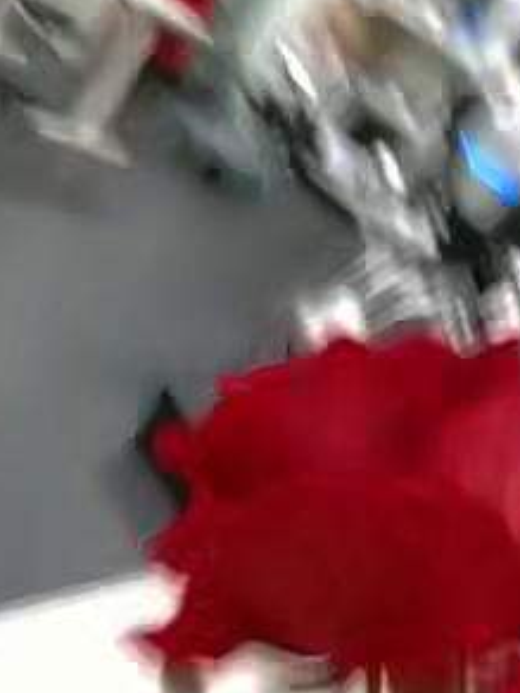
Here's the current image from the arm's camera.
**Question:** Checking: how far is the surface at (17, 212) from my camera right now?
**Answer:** 342.2 centimeters

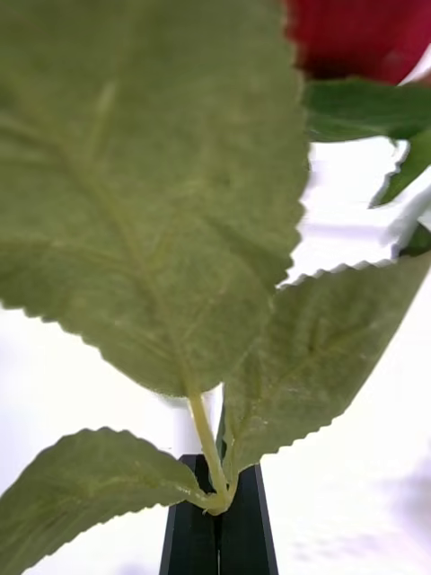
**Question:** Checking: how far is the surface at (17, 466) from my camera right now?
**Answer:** 31.6 centimeters

